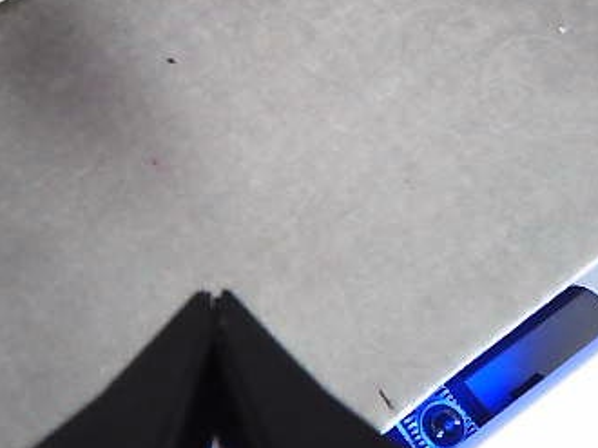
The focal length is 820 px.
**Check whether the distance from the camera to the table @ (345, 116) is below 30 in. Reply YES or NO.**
YES

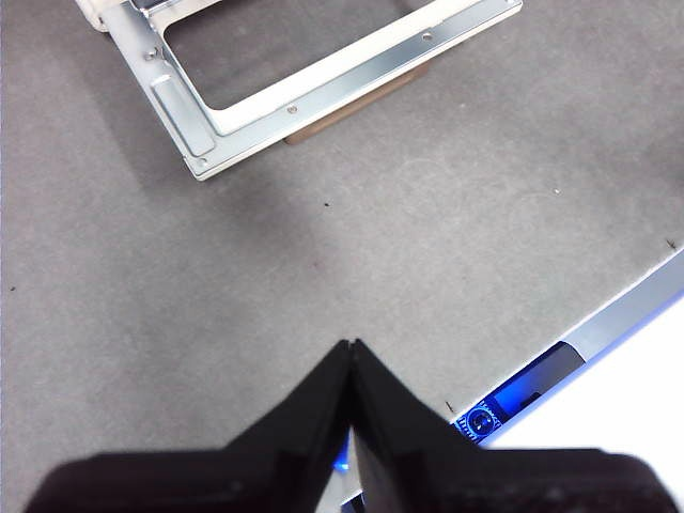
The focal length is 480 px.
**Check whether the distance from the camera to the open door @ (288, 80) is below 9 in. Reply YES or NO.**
NO

